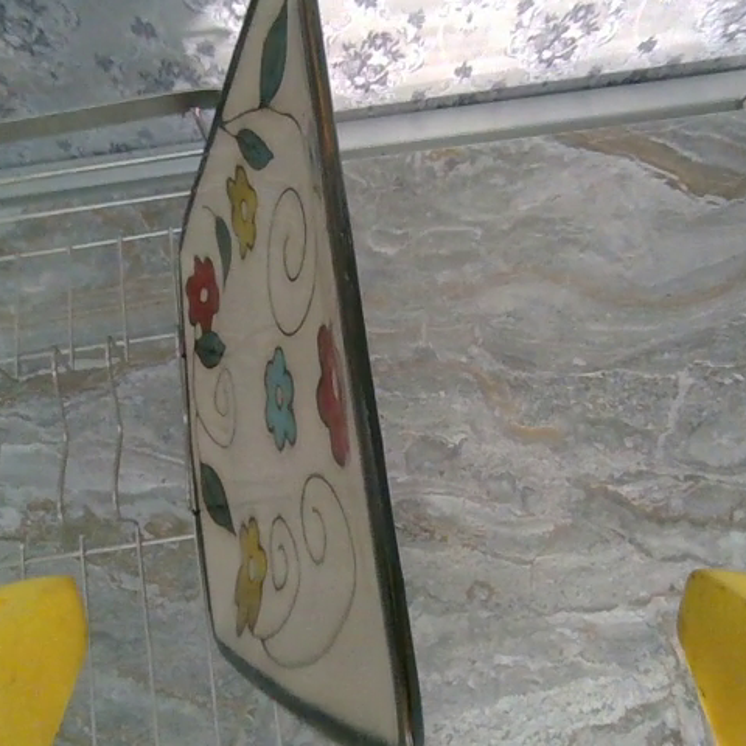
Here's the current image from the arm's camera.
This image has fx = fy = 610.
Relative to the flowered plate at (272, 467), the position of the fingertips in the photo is lower.
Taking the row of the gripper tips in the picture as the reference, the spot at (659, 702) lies below it.
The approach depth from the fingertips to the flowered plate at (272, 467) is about 11.4 cm.
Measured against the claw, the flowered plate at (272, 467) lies left.
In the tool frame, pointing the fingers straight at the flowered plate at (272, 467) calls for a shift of 3.8 cm left and 5.1 cm down.
